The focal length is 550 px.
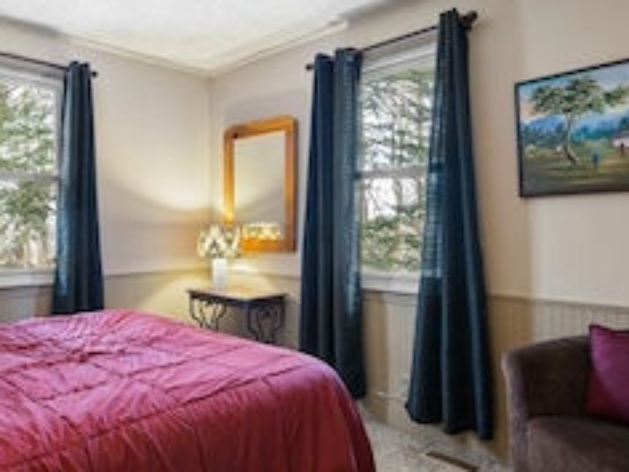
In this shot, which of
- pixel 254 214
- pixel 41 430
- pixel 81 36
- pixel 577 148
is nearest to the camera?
pixel 41 430

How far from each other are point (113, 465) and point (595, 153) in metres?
2.45

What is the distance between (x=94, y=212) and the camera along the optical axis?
331 centimetres

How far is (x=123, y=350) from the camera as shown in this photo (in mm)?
2253

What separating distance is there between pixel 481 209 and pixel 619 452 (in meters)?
1.35

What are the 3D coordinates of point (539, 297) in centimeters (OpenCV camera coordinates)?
(100, 30, 299)

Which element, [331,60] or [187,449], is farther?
[331,60]

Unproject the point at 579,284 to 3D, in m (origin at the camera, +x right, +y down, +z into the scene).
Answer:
(1.14, 0.22, 2.90)

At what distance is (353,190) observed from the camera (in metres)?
3.53

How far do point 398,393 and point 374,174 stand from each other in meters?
1.33

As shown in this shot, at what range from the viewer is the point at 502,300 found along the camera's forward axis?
310 centimetres

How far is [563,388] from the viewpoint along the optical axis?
2496mm

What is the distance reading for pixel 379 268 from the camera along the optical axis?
3592 mm

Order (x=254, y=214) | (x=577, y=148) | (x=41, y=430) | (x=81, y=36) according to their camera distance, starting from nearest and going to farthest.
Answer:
(x=41, y=430) < (x=577, y=148) < (x=81, y=36) < (x=254, y=214)

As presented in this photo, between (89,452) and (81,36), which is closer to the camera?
(89,452)

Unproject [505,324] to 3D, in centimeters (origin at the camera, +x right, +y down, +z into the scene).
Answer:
(88, 45, 309)

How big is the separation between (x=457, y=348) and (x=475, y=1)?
5.92ft

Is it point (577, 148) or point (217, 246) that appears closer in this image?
point (577, 148)

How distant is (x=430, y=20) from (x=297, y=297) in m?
1.90

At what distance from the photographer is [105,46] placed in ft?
11.7

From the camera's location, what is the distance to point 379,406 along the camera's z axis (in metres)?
3.52

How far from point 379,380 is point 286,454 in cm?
167

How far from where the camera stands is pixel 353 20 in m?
3.54
